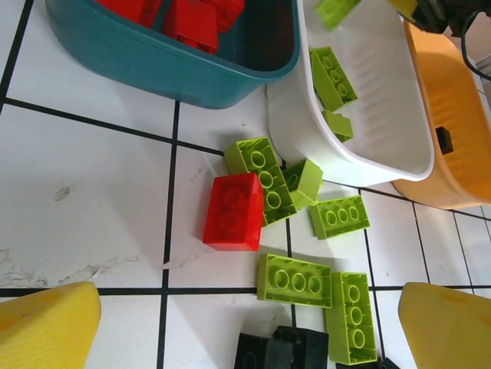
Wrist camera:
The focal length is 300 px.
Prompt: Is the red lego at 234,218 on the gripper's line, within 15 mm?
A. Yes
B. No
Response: B. No

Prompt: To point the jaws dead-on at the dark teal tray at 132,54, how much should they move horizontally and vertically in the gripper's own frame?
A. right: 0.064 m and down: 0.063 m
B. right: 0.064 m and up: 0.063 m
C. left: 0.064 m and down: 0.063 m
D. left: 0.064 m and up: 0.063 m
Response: D. left: 0.064 m and up: 0.063 m

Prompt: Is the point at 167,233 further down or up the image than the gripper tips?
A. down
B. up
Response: B. up

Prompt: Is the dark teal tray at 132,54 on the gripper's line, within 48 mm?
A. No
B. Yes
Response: A. No

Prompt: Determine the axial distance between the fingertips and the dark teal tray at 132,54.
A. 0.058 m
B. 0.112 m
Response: B. 0.112 m

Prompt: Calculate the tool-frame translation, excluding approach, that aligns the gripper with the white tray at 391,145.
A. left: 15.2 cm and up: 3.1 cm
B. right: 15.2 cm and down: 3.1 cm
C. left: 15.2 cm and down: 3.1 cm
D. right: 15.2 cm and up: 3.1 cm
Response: B. right: 15.2 cm and down: 3.1 cm

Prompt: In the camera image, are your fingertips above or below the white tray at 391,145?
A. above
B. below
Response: B. below

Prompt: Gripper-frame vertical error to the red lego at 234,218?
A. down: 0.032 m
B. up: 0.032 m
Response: A. down: 0.032 m

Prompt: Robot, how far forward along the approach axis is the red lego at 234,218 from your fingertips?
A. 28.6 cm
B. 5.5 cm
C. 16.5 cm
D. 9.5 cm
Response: D. 9.5 cm

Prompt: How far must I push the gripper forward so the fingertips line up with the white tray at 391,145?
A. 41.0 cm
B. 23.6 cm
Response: B. 23.6 cm

